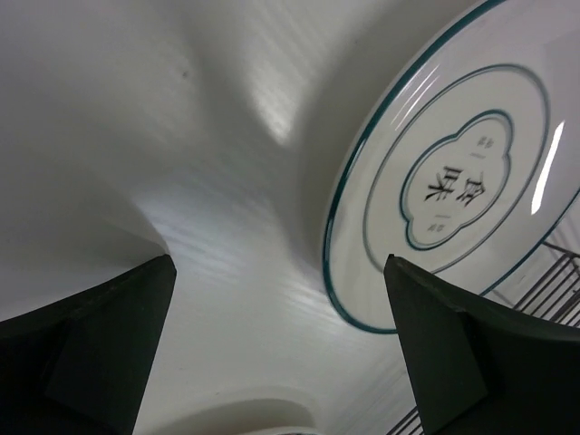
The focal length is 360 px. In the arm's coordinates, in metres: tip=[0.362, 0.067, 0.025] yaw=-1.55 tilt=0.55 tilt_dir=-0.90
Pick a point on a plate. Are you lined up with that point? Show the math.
Plate: at (458, 177)
Where the gripper would land: (260, 238)
Offset right in the image ≈ 0.117 m
Offset up in the image ≈ 0.009 m
Image right, in the arm's axes = (cos(yaw), sin(yaw)) = (cos(-1.55), sin(-1.55)) = (0.021, -1.000)
Image up, in the arm's axes = (-sin(yaw), cos(yaw)) = (1.000, 0.021)
Move = offset right * image right + offset up * image up = 0.117 * (0.021, -1.000) + 0.009 * (1.000, 0.021) = (0.011, -0.117) m
Target = tip + move = (0.362, 0.067) + (0.011, -0.117) = (0.373, -0.050) m
Distance to move = sqrt(0.011^2 + (-0.117)^2) = 0.118 m
Lined up (within 0.02 m)? 0.118 >= 0.02, so no
